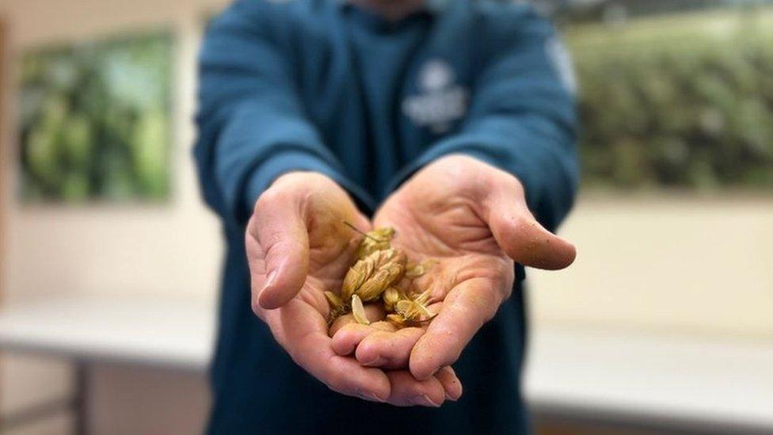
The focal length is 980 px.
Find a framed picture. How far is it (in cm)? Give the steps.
Pixel: (97, 120)
Edges: (59, 201), (139, 33)
Apparent size = √((139 - 59)² + (201 - 33)²) = 186 px
Actual size ≈ 56.0 cm
Depth = focal length · actual size / apparent size = 980 · 56.0 / 186 = 295.1 cm
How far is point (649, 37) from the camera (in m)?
2.121
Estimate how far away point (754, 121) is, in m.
1.996
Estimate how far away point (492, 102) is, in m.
1.071
